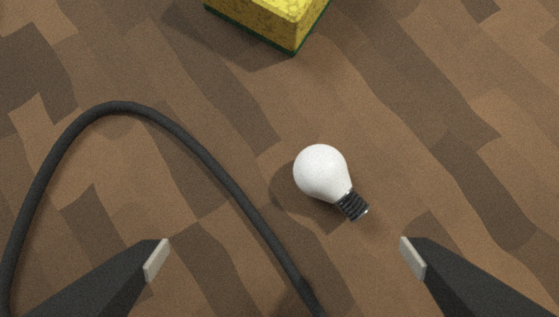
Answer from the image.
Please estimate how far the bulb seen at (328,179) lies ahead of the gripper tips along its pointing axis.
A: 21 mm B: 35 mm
B: 35 mm
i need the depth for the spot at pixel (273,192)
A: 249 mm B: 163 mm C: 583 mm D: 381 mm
B: 163 mm
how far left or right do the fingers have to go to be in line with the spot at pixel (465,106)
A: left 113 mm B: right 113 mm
B: right 113 mm
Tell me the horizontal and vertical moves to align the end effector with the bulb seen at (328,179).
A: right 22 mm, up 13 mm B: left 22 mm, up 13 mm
A: right 22 mm, up 13 mm
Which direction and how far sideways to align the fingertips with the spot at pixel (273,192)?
left 6 mm
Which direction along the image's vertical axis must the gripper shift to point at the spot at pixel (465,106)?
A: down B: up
B: up
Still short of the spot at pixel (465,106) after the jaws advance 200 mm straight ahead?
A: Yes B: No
B: No
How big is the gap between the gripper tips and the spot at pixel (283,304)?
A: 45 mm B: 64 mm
B: 64 mm
